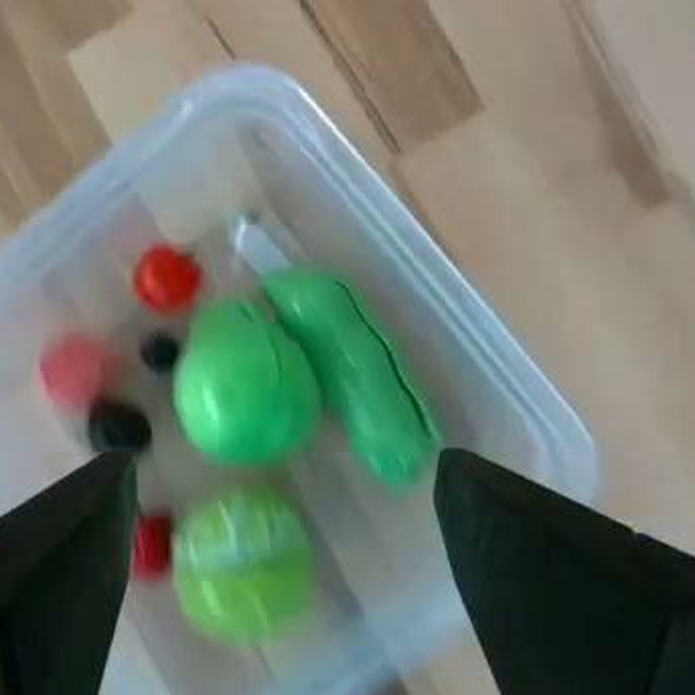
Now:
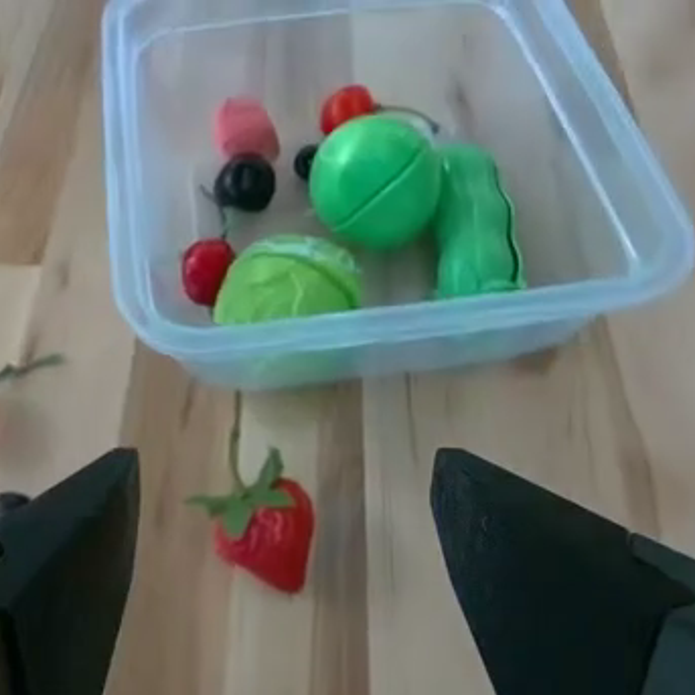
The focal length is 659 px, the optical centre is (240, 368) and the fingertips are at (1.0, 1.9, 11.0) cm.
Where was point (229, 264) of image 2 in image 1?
[169, 537]
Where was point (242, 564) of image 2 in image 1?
out of view
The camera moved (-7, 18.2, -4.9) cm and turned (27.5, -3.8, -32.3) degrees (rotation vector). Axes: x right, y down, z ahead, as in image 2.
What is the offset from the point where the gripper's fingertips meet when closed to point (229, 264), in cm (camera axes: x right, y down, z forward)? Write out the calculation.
Match in image 1: (169, 537)
Lens distortion: small
With the camera's turn undone = (169, 537) rotated by (-27.5, 3.8, 32.3) degrees = (-3, 854)
Parallax in y = 854 − 264 = 590 px
Pixels from centre = 854 − 368 = 486 px
Depth = (focal length × move down − pixels from centre × move ahead) ÷ parallax = (659 × 18.2 − 486 × (-4.9)) ÷ 590 = (11993.8 − (-2381.4)) ÷ 590 = 14375.2 ÷ 590 = 24.4 cm
Right of the camera = (x − centre x) × depth ÷ focal length = (229 − 240) × 24.4 ÷ 659 = -0.4 cm
Down from the camera = (y − centre y) × depth ÷ focal length = (264 − 368) × 24.4 ÷ 659 = -3.9 cm
From the fingertips = (right, down, depth) − fingertips = (-0.4, -3.9, 24.4) − (1.0, 1.9, 11.0) = (-1.4, -5.8, 13.4) cm
Between the fingers? no
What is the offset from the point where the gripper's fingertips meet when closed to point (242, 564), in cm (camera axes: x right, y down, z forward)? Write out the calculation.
Match in image 1: out of view, so can't triangulate
Depth by eye ≈ 20.3 cm
Right of the camera = (x − centre x) × depth ÷ focal length = (242 − 240) × 20.3 ÷ 659 = 0.1 cm
Down from the camera = (y − centre y) × depth ÷ focal length = (564 − 368) × 20.3 ÷ 659 = 6.0 cm
From the fingertips = (right, down, depth) − fingertips = (0.1, 6.0, 20.3) − (1.0, 1.9, 11.0) = (-0.9, 4.1, 9.3) cm
Between the fingers? no
